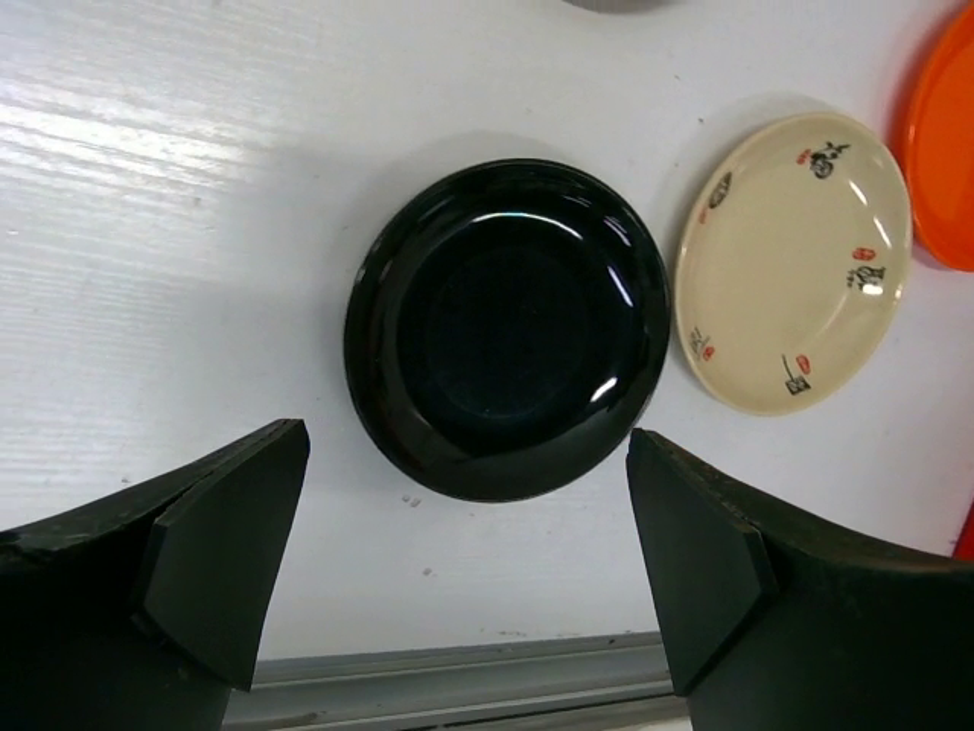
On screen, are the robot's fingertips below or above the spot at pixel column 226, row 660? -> above
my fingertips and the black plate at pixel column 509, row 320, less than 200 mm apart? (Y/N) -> Y
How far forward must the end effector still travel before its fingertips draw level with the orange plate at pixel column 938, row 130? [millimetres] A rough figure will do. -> 230
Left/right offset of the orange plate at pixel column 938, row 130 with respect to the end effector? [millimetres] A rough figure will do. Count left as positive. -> -253
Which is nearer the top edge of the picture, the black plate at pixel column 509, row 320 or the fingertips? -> the black plate at pixel column 509, row 320
